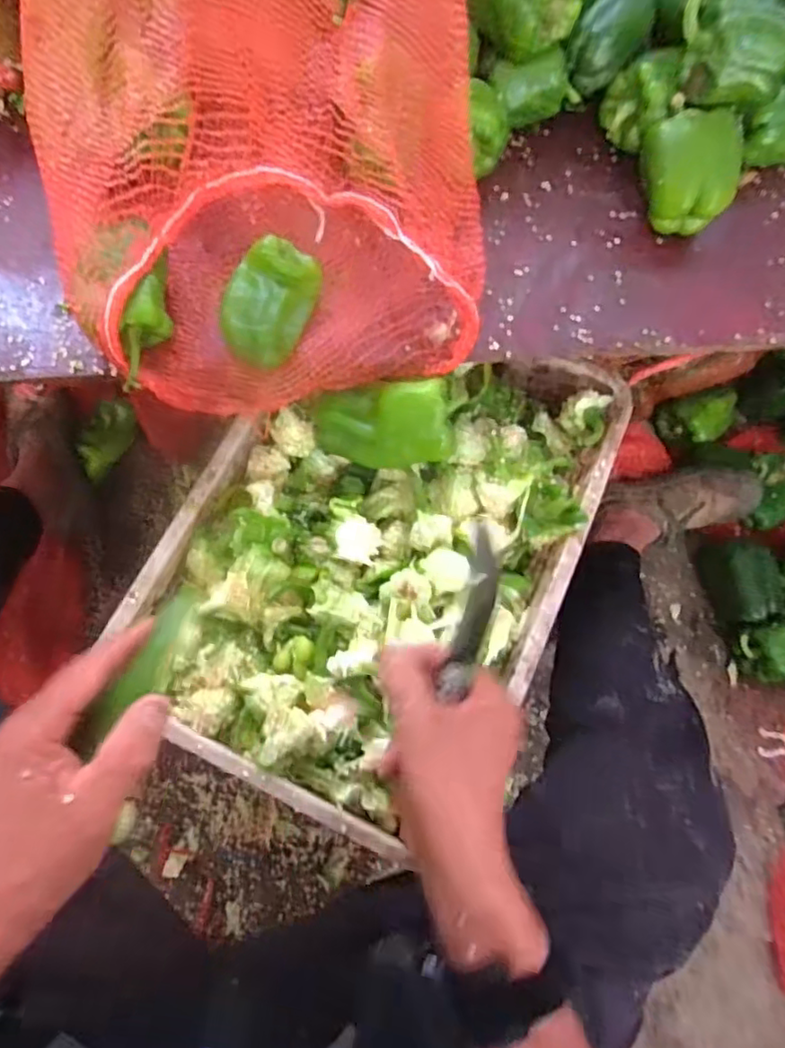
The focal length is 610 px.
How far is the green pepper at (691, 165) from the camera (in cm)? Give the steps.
Edge pixels: (691, 108), (691, 236)
Physical size ≈ 12.5 cm
Size in the image = 236 - 108 = 128 px
Depth = focal length × physical size / size in the image = 610 × 12.5 / 128 = 59.6 cm
